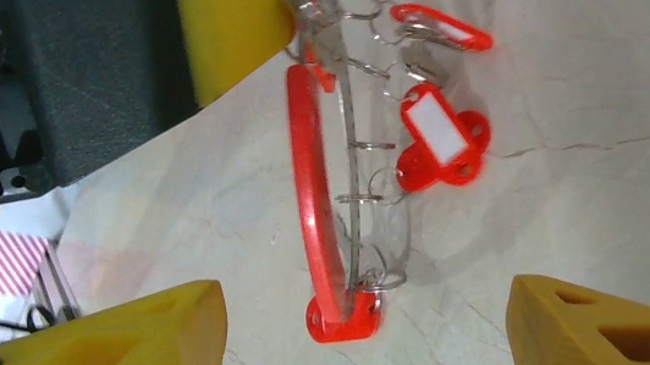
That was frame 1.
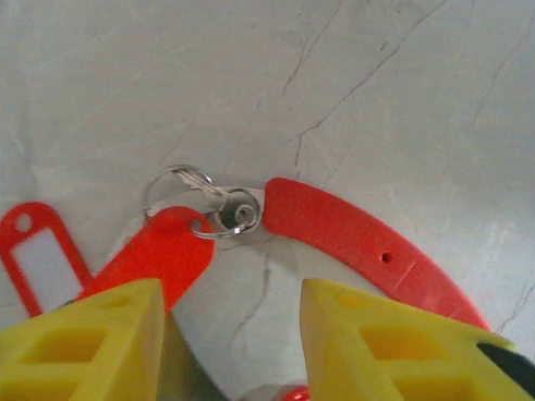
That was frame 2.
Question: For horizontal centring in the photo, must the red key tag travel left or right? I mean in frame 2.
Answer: right

